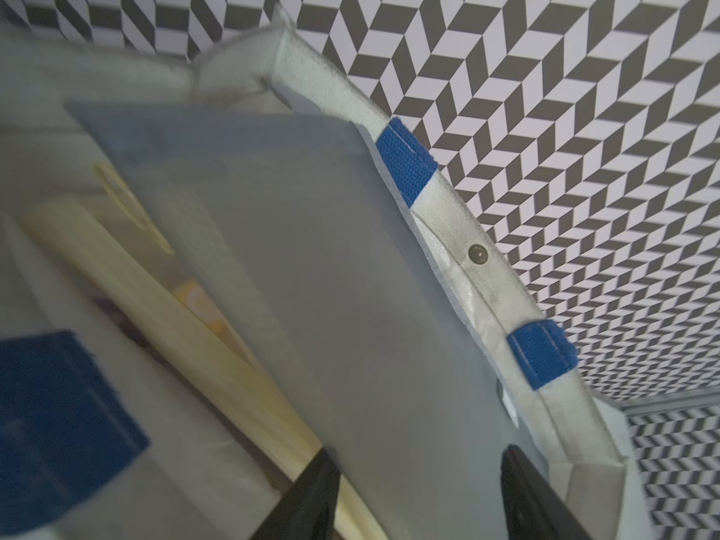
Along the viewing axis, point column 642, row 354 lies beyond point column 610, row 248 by 14.1 centimetres.
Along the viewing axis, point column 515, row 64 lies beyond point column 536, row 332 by 5.5 centimetres.
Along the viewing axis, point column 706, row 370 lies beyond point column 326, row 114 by 30.5 centimetres.
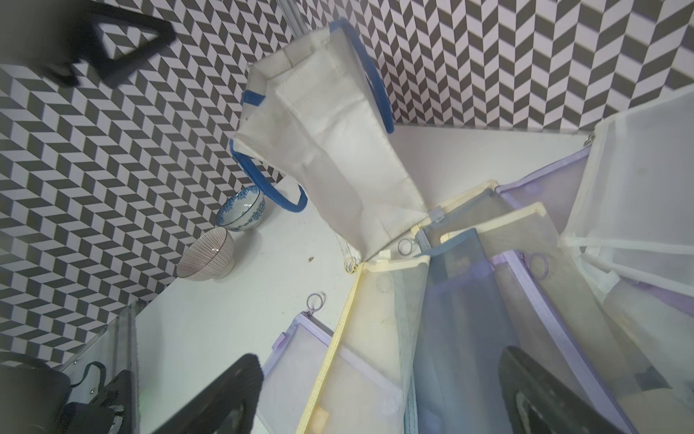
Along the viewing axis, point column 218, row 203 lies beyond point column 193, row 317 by 17.2 centimetres.
